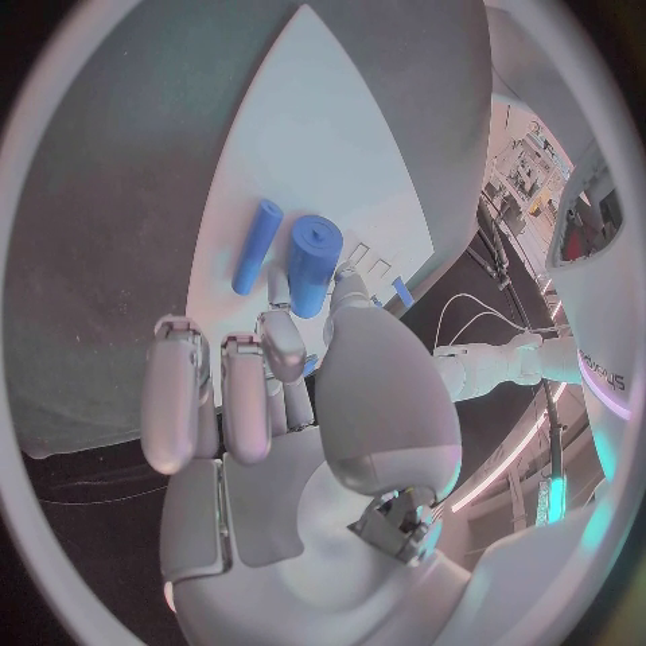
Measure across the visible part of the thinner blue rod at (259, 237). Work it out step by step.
Real size ≈ 5.0 cm
Endpoints: (236, 293), (274, 203)
Size in pixels = √((274 − 236)² + (293 − 203)²) = 98 px
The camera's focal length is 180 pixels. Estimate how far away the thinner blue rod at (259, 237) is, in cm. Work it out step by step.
Distance from the camera = focal length × real size ÷ size in pixels = 180 × 5.0 ÷ 98 = 9.2 cm
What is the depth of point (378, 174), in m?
0.115
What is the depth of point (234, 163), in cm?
6.7
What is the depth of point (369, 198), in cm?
13.0
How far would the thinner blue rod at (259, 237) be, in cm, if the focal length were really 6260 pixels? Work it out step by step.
Distance from the camera = focal length × real size ÷ size in pixels = 6260 × 5.0 ÷ 98 = 319.4 cm
